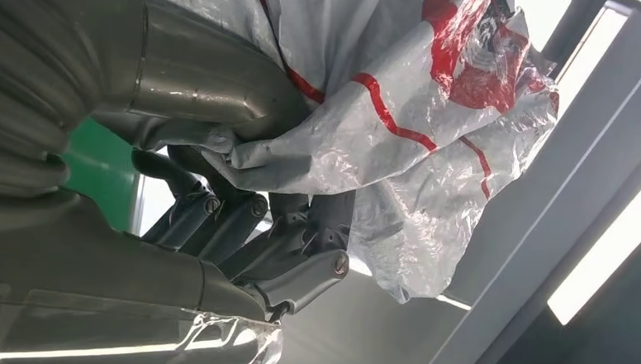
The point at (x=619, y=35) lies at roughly 2.22 m from the camera.
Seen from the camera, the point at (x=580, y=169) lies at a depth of 2.41 m.
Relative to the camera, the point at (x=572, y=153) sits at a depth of 2.40 m.
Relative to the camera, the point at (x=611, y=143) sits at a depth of 2.36 m.
